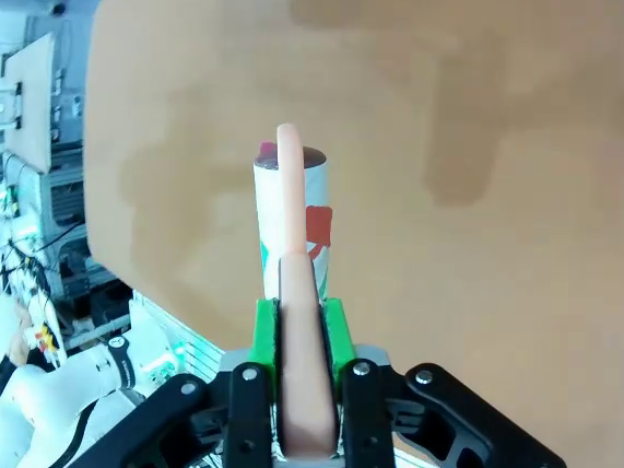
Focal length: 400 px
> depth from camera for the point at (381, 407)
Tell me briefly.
Depth: 11.1 centimeters.
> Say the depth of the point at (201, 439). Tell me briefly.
11.5 centimeters, roughly.
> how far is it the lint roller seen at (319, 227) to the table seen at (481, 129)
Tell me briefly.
19.1 centimeters
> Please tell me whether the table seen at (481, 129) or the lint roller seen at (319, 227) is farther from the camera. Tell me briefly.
The table, by depth.
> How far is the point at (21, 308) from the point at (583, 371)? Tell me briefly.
roughly 276.1 centimeters
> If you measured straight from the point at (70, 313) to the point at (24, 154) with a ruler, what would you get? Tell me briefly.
99.1 centimeters or so.
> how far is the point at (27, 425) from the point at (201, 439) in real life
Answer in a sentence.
I'd say 78.8 centimeters.
